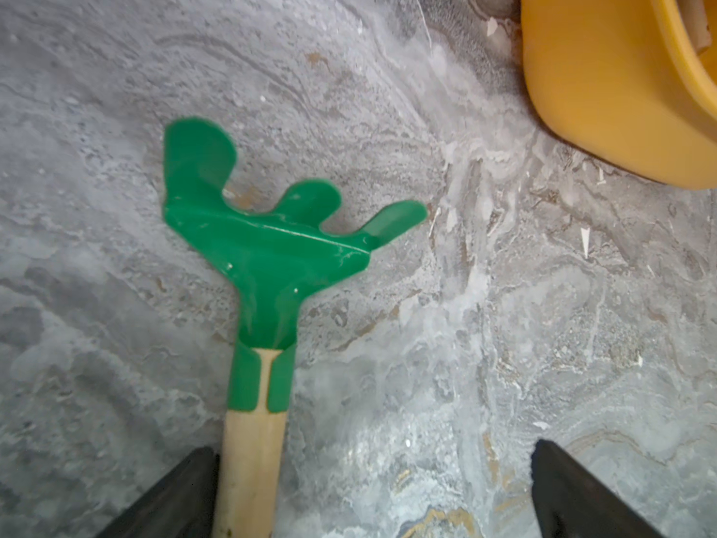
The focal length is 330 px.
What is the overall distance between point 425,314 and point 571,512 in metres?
0.079

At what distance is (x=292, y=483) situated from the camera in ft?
0.370

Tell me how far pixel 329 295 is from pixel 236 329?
0.119 ft

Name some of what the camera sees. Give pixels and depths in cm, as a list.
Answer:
- dark green rake (264, 246): 9.6 cm

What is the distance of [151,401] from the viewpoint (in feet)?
0.326

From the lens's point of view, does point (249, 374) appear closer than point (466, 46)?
Yes

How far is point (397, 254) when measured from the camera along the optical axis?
139mm

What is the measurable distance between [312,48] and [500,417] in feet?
0.575

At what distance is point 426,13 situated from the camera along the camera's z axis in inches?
6.23

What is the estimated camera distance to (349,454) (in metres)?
0.122

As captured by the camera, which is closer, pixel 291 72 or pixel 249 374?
pixel 249 374

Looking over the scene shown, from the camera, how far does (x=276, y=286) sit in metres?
0.099

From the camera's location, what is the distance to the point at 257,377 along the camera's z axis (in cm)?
9.6

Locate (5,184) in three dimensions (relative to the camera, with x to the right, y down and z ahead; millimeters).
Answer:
(-93, -21, 91)

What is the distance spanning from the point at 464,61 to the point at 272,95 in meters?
0.105

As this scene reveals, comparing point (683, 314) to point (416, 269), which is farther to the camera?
point (683, 314)

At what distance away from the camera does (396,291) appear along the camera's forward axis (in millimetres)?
137

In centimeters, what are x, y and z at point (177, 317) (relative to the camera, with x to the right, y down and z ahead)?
(-5.6, 1.4, 10.4)
